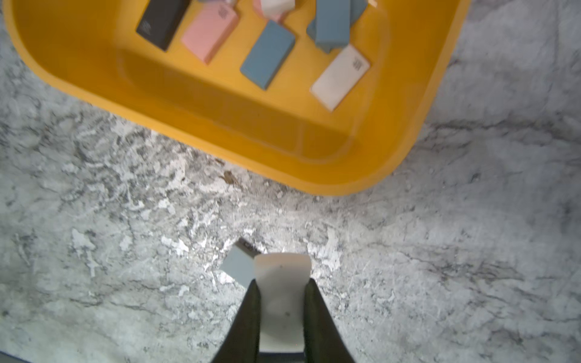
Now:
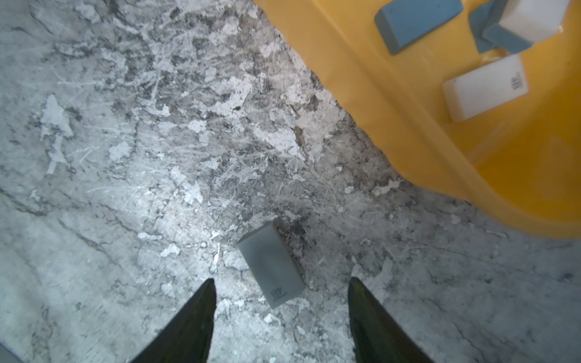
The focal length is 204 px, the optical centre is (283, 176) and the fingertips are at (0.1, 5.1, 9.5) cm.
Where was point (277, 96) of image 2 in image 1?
[204, 158]
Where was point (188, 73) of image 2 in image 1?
[143, 173]
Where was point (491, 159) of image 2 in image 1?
[366, 125]
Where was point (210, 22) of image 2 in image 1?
[142, 133]
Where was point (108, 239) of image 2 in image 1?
[143, 300]
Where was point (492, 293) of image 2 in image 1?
[419, 216]
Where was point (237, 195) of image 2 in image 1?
[208, 235]
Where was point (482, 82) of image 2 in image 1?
[332, 78]
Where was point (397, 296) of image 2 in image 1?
[348, 251]
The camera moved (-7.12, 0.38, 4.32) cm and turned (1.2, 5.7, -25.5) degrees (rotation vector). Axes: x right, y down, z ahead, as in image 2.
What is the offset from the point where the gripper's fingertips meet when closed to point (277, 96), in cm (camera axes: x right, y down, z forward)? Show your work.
Match in image 1: (204, 158)
Lens distortion: small
Without the rotation = (204, 158) rotated by (-1.2, -5.7, 25.5) degrees = (196, 123)
Parallax in x = 196 - 277 = -81 px
Pixels from centre = 196 - 283 = -87 px
Depth = (focal length * move right - pixels from centre * move ahead) / parallax = (204 * (-7.12) - (-87) * 4.32) / (-81) = (-1452.48 - (-375.84)) / (-81) = -1076.64 / (-81) = 13.3 cm
Right of the camera ≈ -0.4 cm
Down from the camera ≈ -4.8 cm
From the fingertips = (right, down, depth) - fingertips = (-0.4, -4.8, 13.3) - (0.1, 5.1, 9.5) = (-0.5, -9.9, 3.8) cm
Between the fingers? no
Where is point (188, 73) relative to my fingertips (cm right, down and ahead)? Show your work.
Match in image 1: (143, 173)
Lens distortion: small
Without the rotation = (143, 173) rotated by (-1.2, -5.7, 25.5) degrees = (128, 108)
Parallax in x = 128 - 188 = -60 px
Pixels from centre = 128 - 283 = -155 px
Depth = (focal length * move right - pixels from centre * move ahead) / parallax = (204 * (-7.12) - (-155) * 4.32) / (-60) = (-1452.48 - (-669.6)) / (-60) = -782.88 / (-60) = 13.0 cm
Right of the camera ≈ -6.0 cm
Down from the camera ≈ -6.1 cm
From the fingertips = (right, down, depth) - fingertips = (-6.0, -6.1, 13.0) - (0.1, 5.1, 9.5) = (-6.1, -11.2, 3.5) cm
Between the fingers? no
